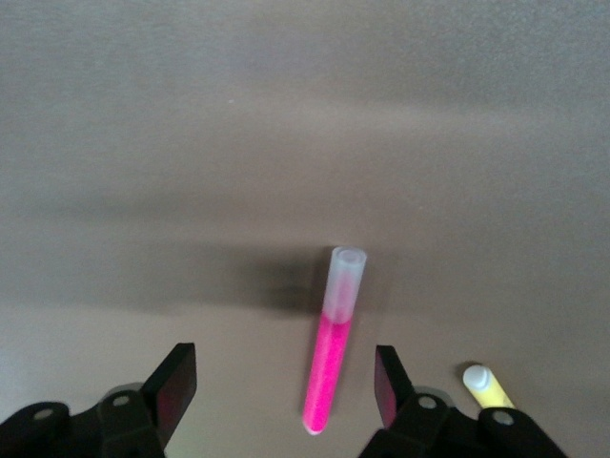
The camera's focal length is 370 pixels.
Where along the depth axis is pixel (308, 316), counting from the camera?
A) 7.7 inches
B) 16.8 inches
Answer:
A
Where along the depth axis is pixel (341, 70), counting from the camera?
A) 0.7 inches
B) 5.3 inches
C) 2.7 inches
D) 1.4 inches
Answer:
B
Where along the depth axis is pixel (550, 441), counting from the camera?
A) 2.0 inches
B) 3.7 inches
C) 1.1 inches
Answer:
B
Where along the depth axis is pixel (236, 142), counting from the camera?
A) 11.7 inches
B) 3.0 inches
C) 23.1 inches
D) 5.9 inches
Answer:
D
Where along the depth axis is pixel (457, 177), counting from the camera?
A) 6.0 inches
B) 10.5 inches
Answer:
A
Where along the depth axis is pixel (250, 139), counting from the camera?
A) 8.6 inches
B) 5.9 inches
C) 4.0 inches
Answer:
B
